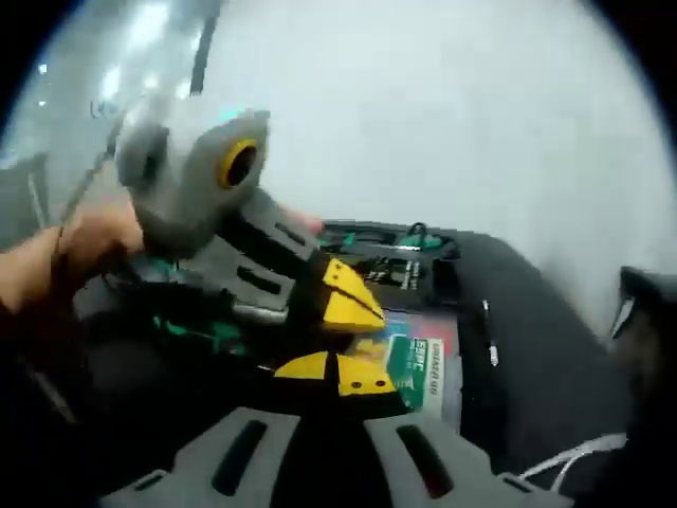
Report the depth value at point x=474, y=146. 494 mm.
Depth of point x=304, y=152 from the viewer? 667 mm.
depth of point x=360, y=170 625 mm.
how far away is point x=199, y=89 from the camera in this shot 751 mm.
depth of point x=343, y=273 169 mm.
Say which is nearer to the lens: point x=169, y=150 or point x=332, y=313. Point x=169, y=150.
